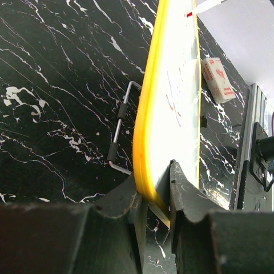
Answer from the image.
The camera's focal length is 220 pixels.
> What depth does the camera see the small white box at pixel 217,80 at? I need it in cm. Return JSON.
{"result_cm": 53}
